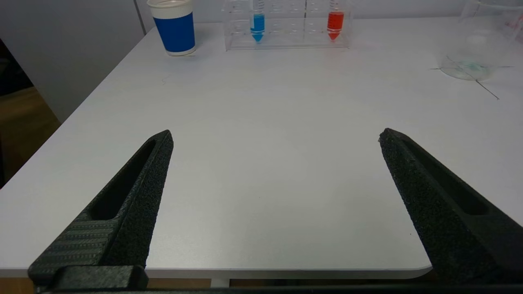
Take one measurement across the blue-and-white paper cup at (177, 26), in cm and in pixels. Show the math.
True size ~ 6.3 cm
Edge pixels: (157, 28), (193, 25)
Apparent size = sqrt((193 - 157)**2 + (28 - 25)**2) = 36 px
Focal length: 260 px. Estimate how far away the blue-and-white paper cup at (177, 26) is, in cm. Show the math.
Distance = focal length * true size / apparent size = 260 * 6.3 / 36 = 45.5 cm
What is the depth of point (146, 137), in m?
0.326
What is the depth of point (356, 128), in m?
0.324
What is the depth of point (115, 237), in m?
0.069
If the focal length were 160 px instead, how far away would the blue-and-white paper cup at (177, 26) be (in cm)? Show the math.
Distance = focal length * true size / apparent size = 160 * 6.3 / 36 = 28.0 cm
